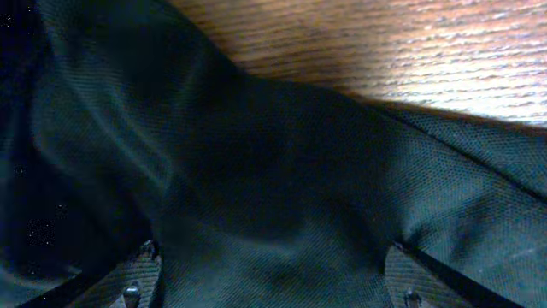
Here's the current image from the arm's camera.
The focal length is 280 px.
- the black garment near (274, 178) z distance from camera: 88 millimeters
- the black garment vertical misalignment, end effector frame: up by 27 millimeters
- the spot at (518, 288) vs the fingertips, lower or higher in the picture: lower
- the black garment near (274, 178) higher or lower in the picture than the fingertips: higher
